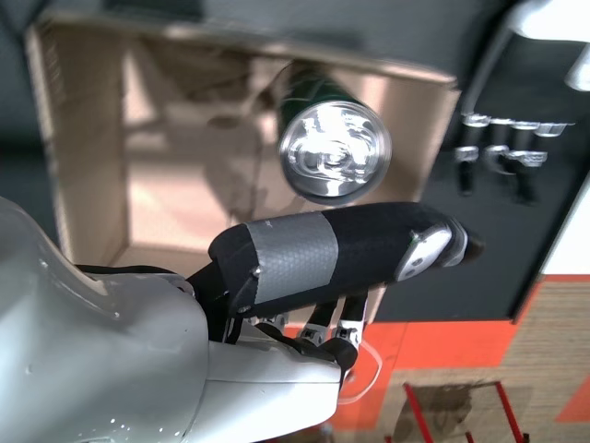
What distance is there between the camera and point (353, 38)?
268 mm

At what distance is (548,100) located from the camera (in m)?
0.273

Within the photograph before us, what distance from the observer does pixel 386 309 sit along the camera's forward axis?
0.427 meters

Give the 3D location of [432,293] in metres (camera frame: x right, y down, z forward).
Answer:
(0.155, 0.080, 0.417)

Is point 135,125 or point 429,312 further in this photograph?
point 429,312

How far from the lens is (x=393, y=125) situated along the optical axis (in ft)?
0.928

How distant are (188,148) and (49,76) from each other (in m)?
0.121

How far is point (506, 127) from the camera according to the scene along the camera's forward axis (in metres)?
0.293

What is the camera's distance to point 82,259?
0.851 feet

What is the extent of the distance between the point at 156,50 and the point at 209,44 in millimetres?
39

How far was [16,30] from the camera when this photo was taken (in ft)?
0.830

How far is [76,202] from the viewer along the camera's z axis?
9.46 inches

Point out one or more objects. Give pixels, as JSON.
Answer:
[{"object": "can", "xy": [332, 149]}]

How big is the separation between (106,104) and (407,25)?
22.8cm

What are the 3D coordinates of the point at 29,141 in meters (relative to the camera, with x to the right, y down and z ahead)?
(-0.221, -0.068, 0.296)

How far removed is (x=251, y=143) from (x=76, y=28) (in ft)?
0.464

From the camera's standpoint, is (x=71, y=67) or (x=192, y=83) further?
(x=192, y=83)
